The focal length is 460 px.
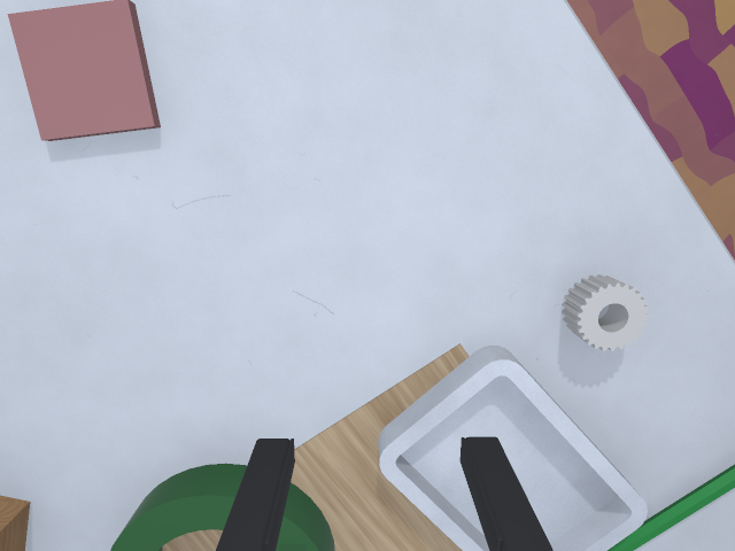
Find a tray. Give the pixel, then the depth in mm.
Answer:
[528,447], 235 mm

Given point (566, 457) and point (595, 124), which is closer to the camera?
point (595, 124)

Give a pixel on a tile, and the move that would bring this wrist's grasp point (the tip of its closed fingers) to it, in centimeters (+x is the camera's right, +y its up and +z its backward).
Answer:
(85, 69), offset (-12.1, 14.3, -4.0)

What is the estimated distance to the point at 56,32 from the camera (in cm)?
18.8

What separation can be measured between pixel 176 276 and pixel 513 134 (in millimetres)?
169

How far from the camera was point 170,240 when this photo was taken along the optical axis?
0.21 m

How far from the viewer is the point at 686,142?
79.5cm

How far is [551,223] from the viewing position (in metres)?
0.21

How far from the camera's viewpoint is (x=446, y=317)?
0.22 metres

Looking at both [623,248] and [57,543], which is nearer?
[623,248]

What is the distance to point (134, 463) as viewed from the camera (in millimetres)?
241

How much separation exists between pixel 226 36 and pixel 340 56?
49 millimetres

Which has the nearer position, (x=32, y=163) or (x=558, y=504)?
(x=32, y=163)

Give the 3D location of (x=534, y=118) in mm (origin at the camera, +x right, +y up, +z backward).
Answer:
(74, 69, -203)

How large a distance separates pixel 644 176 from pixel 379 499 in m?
0.21

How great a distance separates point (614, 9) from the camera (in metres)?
0.75

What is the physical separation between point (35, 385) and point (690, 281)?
32.7 centimetres

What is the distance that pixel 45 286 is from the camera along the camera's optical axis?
8.62 inches

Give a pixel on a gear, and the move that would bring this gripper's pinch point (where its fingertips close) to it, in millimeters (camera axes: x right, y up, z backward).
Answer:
(616, 317), offset (113, 38, -64)

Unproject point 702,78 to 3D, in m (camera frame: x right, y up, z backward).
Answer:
(0.563, 0.331, -0.772)

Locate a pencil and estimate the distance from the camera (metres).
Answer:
(679, 511), 0.240 metres
